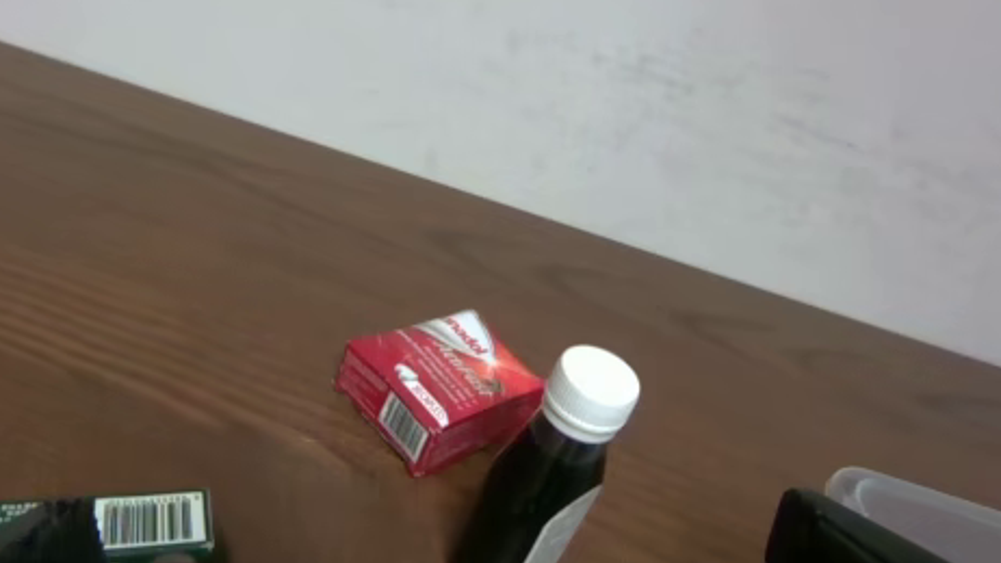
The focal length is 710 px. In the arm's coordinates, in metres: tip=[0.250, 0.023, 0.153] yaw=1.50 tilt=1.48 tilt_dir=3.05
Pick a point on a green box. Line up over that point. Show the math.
Green box: pixel (144, 561)
Spot straight below the gripper: below the picture
Error right in the picture ≈ -0.049 m
Error up in the picture ≈ 0.066 m
Picture right, in the arm's axes = (cos(yaw), sin(yaw)) = (cos(1.50), sin(1.50)) = (0.071, 0.997)
Picture up, in the arm's axes = (-sin(yaw), cos(yaw)) = (-0.997, 0.071)
Move = error right × picture right + error up × picture up = -0.049 × (0.071, 0.997) + 0.066 × (-0.997, 0.071) = (-0.069, -0.044) m
New position = tip + move = (0.250, 0.023) + (-0.069, -0.044) = (0.181, -0.021) m
Distance to move = √((-0.069)² + (-0.044)²) = 0.082 m
Lined up before the move (within 0.02 m)? 0.082 ≥ 0.02, so no
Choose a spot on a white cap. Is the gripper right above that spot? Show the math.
White cap: pixel (594, 393)
Spot straight below the gripper: below the picture
Error right in the picture ≈ 0.081 m
Error up in the picture ≈ 0.122 m
Picture right, in the arm's axes = (cos(yaw), sin(yaw)) = (cos(1.50), sin(1.50)) = (0.071, 0.997)
Picture up, in the arm's axes = (-sin(yaw), cos(yaw)) = (-0.997, 0.071)
Move = error right × picture right + error up × picture up = 0.081 × (0.071, 0.997) + 0.122 × (-0.997, 0.071) = (-0.116, 0.089) m
New position = tip + move = (0.250, 0.023) + (-0.116, 0.089) = (0.134, 0.112) m
Distance to move = √((-0.116)² + 0.089²) = 0.146 m
Lined up (within 0.02 m)? 0.146 ≥ 0.02, so no
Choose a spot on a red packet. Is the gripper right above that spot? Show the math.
Red packet: pixel (436, 393)
Spot straight below the gripper: below the picture
Error right in the picture ≈ 0.047 m
Error up in the picture ≈ 0.191 m
Picture right, in the arm's axes = (cos(yaw), sin(yaw)) = (cos(1.50), sin(1.50)) = (0.071, 0.997)
Picture up, in the arm's axes = (-sin(yaw), cos(yaw)) = (-0.997, 0.071)
Move = error right × picture right + error up × picture up = 0.047 × (0.071, 0.997) + 0.191 × (-0.997, 0.071) = (-0.187, 0.060) m
New position = tip + move = (0.250, 0.023) + (-0.187, 0.060) = (0.063, 0.083) m
Distance to move = √((-0.187)² + 0.060²) = 0.196 m
Lined up (within 0.02 m)? 0.196 ≥ 0.02, so no
